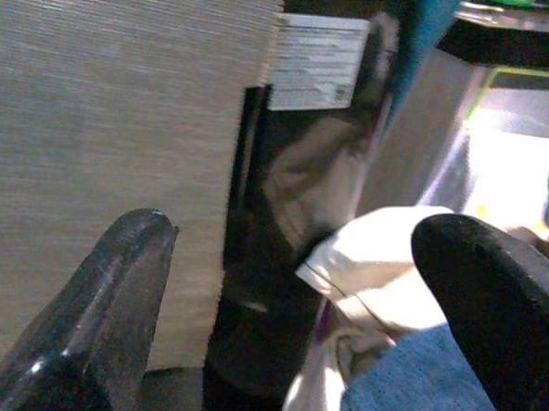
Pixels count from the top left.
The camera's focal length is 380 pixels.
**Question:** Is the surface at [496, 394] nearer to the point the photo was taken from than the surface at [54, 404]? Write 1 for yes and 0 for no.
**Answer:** 0

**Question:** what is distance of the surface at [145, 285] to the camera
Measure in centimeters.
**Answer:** The depth is 7.8 cm.

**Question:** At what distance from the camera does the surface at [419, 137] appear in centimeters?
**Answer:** I'd say 59.1 cm.

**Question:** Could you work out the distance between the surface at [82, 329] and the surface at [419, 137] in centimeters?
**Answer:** About 60.7 cm apart.

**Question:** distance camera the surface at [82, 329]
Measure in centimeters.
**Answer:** Maybe 5.7 cm.

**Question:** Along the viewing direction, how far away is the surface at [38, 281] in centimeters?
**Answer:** It's about 23.1 cm away.

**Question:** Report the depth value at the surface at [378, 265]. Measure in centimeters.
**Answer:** Maybe 27.7 cm.

